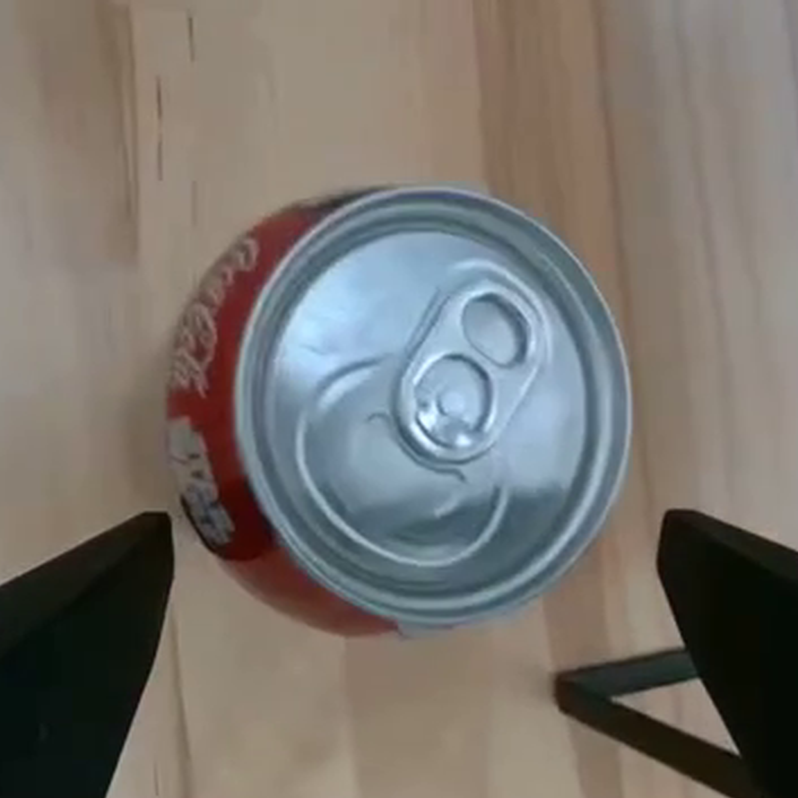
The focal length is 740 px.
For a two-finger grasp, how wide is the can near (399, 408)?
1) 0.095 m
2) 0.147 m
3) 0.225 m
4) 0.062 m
4) 0.062 m
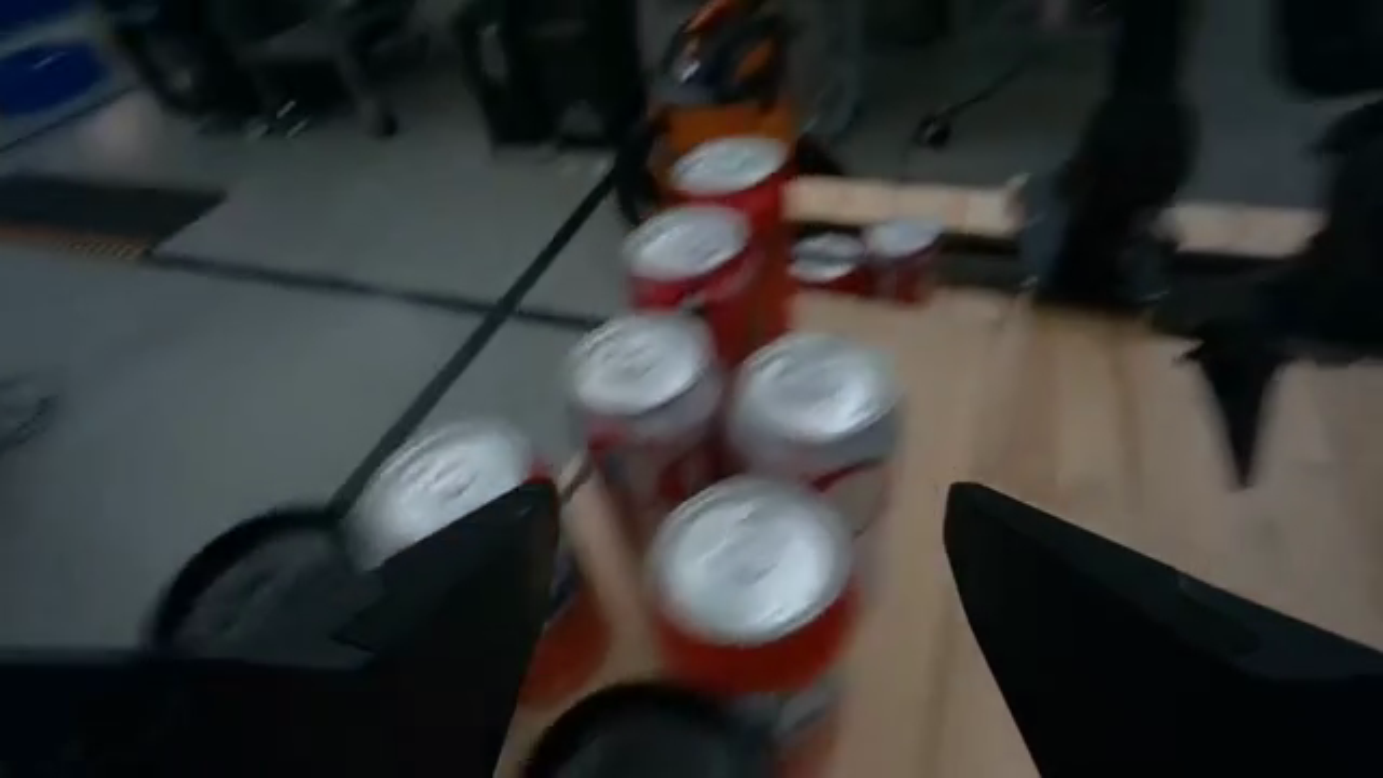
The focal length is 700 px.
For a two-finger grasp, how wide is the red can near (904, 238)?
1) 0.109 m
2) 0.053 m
2) 0.053 m
